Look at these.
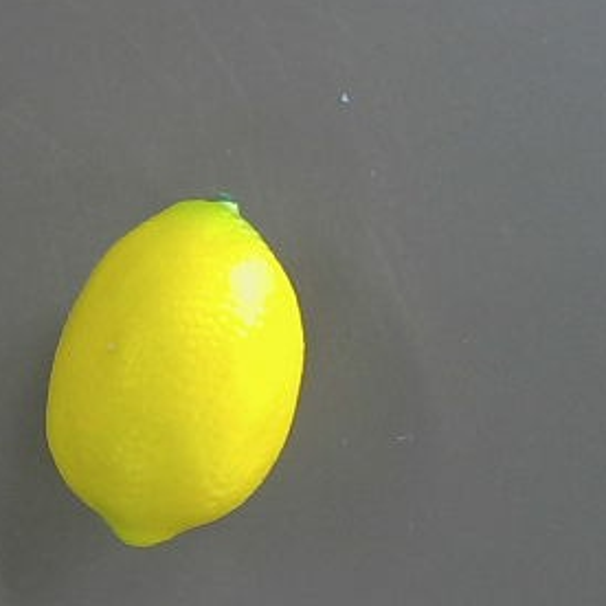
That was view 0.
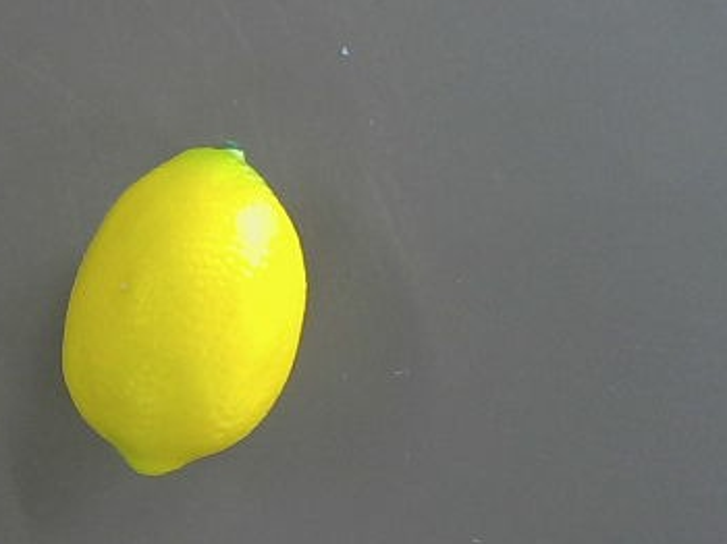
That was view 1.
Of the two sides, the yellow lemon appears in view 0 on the left.
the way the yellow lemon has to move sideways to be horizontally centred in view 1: right.
